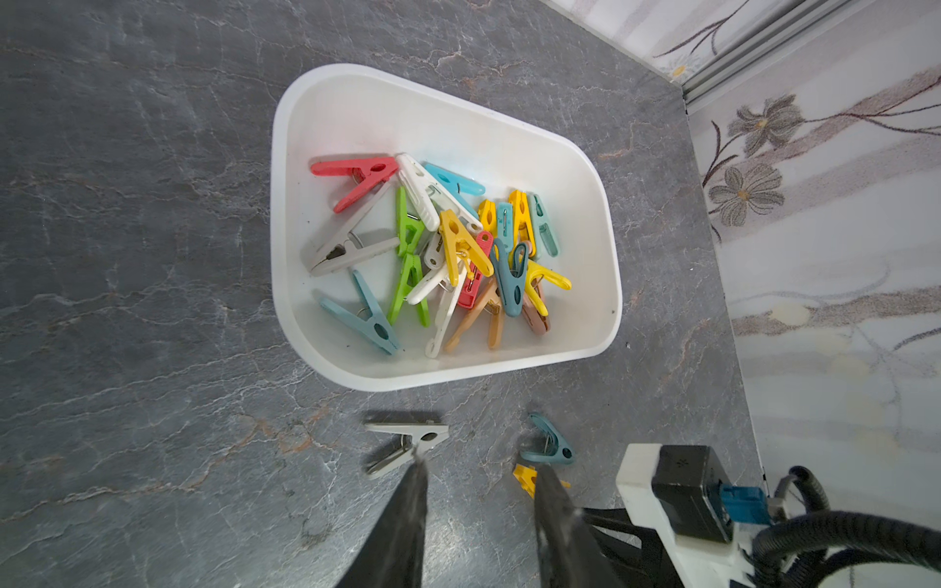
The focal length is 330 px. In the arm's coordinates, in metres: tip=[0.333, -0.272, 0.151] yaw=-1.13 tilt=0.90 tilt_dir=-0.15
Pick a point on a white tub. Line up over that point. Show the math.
White tub: pixel (383, 117)
Where the gripper would land: (354, 423)
Gap right in the image ≈ -0.008 m, ignoring height (the point only appears right of the landing spot because of the viewpoint)
Gap up in the image ≈ 0.174 m
Image right, in the arm's axes = (cos(yaw), sin(yaw)) = (cos(-1.13), sin(-1.13)) = (0.427, -0.904)
Image up, in the arm's axes = (-sin(yaw), cos(yaw)) = (0.904, 0.427)
Move = gap right * image right + gap up * image up = -0.008 * (0.427, -0.904) + 0.174 * (0.904, 0.427) = (0.154, 0.082) m
New position = tip + move = (0.333, -0.272) + (0.154, 0.082) = (0.487, -0.190) m
Distance to move = sqrt(0.154^2 + 0.082^2) = 0.174 m
Already lined up (within 0.02 m)? 0.174 >= 0.02, so no
